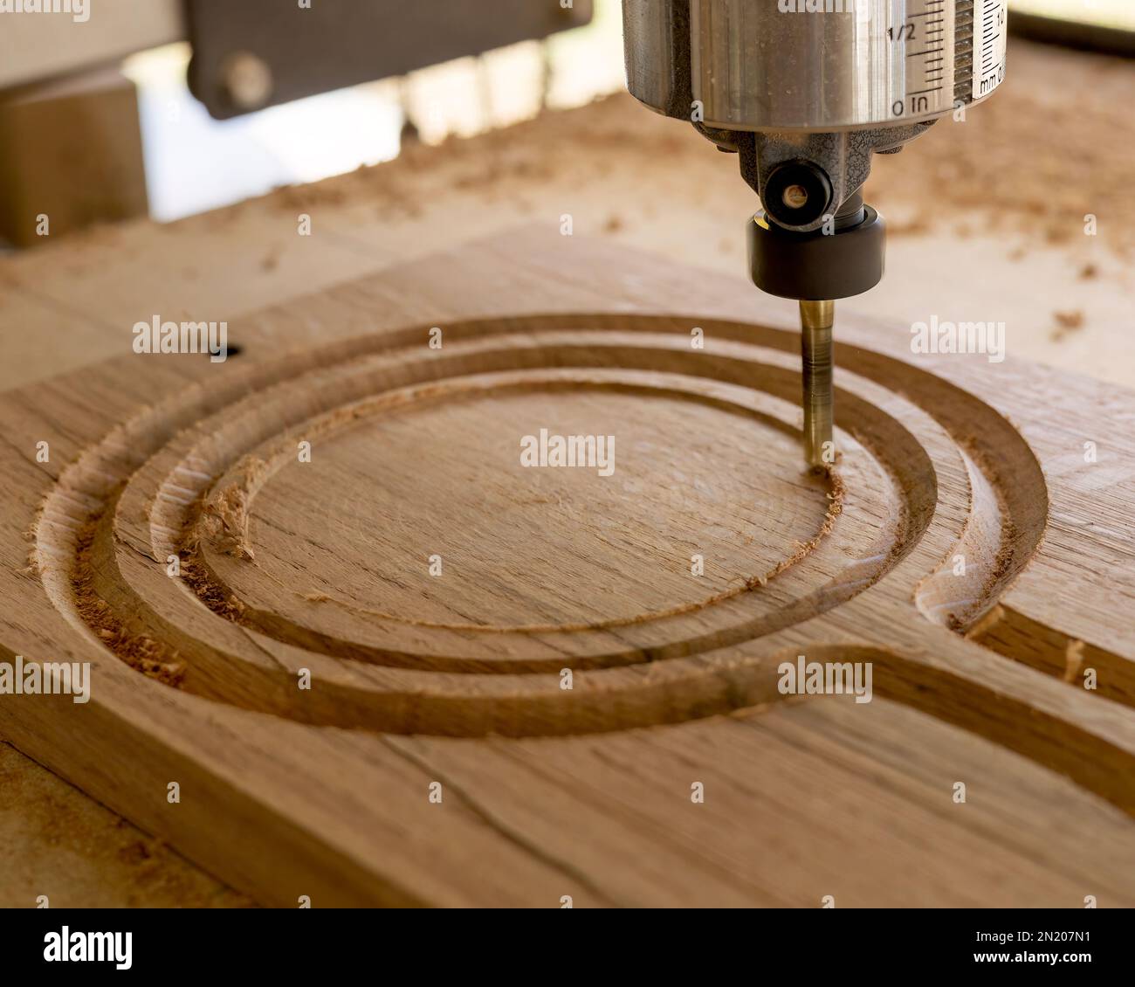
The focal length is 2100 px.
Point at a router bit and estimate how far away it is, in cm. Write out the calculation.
Location: (817, 381)
Opposite edges: (816, 302), (817, 468)
Size in pixels = sqrt((817 - 816)^2 + (468 - 302)^2) = 166 px
True size: about 3.2 cm
Distance from the camera = focal length * true size / size in pixels = 2100 * 3.2 / 166 = 40.5 cm
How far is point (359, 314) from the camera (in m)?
0.493
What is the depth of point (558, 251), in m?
0.526
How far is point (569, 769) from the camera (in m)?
0.333
